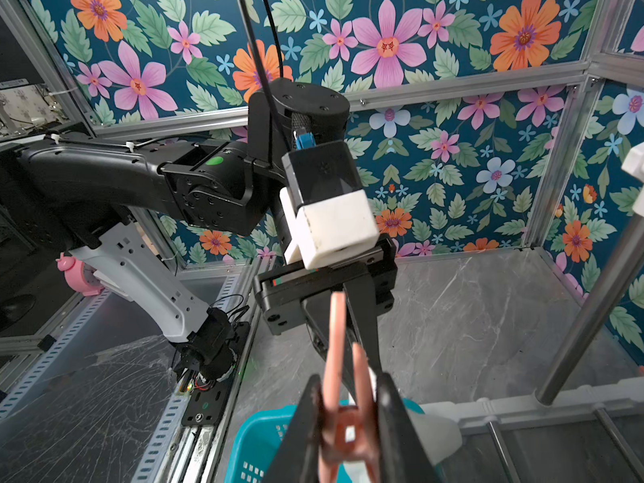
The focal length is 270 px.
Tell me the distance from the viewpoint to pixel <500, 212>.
around 68 centimeters
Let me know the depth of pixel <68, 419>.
around 58 centimeters
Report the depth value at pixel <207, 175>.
around 23 centimeters
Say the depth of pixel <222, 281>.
around 82 centimeters
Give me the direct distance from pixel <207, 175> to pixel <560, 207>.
around 76 centimeters
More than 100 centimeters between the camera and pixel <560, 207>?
no
